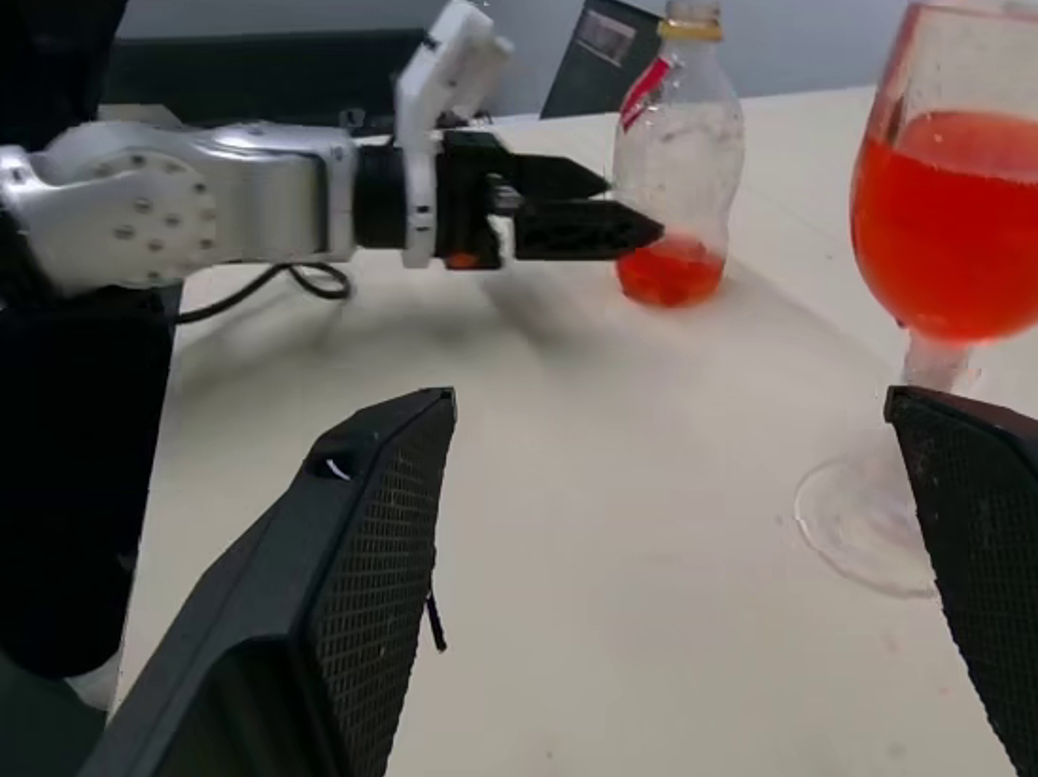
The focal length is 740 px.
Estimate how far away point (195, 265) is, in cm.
31.8
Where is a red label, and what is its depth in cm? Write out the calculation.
Position in the image: (636, 101)
Edge pixels: (621, 124), (663, 59)
Size in pixels = sqrt((663 - 621)**2 + (124 - 59)**2) = 77 px
Physical size ~ 3.7 cm
Depth = focal length * physical size / size in pixels = 740 * 3.7 / 77 = 35.6 cm
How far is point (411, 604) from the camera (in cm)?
8.4
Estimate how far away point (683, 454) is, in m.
0.30
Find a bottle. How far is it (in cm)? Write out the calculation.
Position in the image: (677, 144)
Edge pixels: (679, 0), (679, 307)
Size in pixels = 307 - 0 = 307 px
Physical size ~ 15.3 cm
Depth = focal length * physical size / size in pixels = 740 * 15.3 / 307 = 36.9 cm
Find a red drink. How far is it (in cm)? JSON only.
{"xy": [986, 225], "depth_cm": 18.1}
